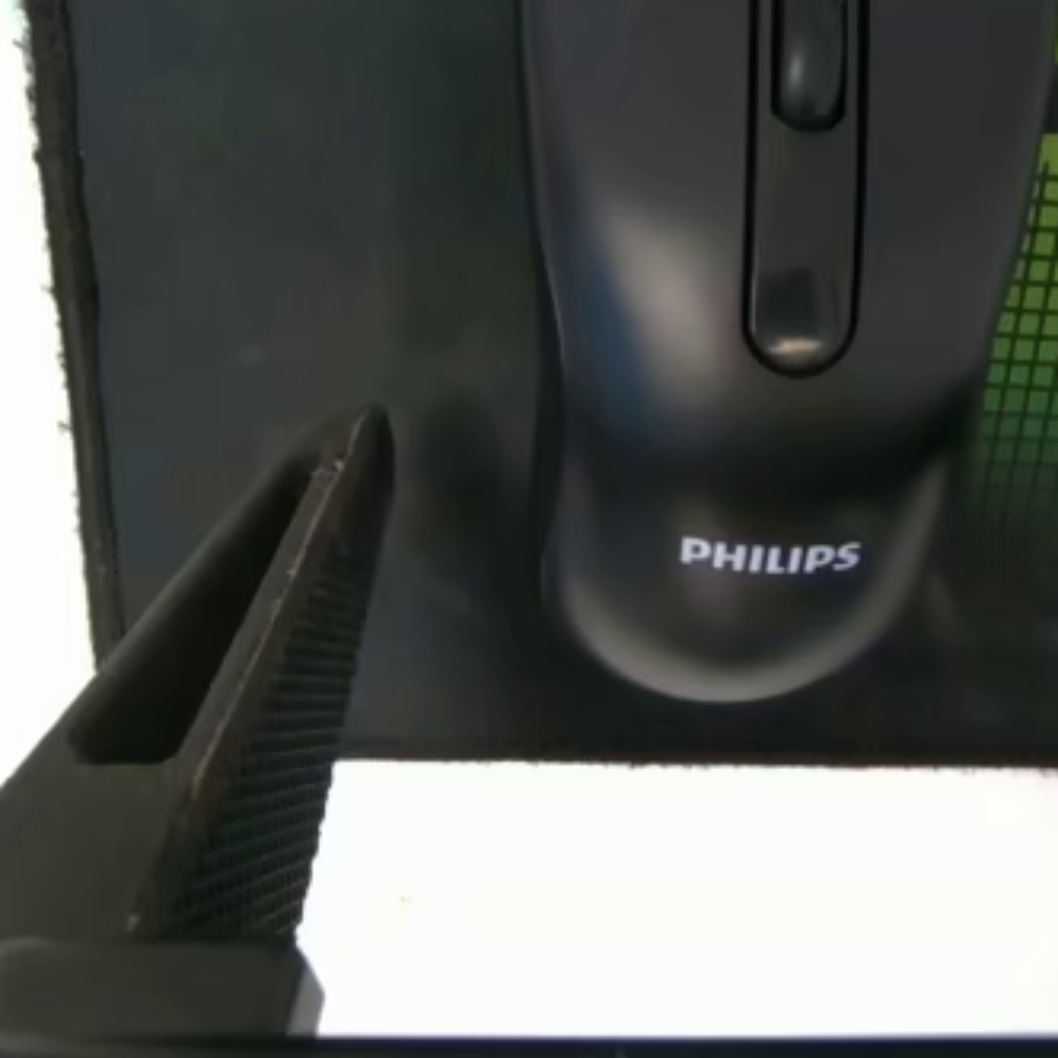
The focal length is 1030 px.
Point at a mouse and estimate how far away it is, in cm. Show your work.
Location: (782, 262)
Edges: (546, 307), (1002, 307)
Size in pixels = 1002 − 546 = 456 px
True size ≈ 4.7 cm
Depth = focal length × true size ÷ size in pixels = 1030 × 4.7 ÷ 456 = 10.6 cm
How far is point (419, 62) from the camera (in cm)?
12.6
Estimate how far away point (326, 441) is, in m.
0.111
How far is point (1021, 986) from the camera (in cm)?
19.0
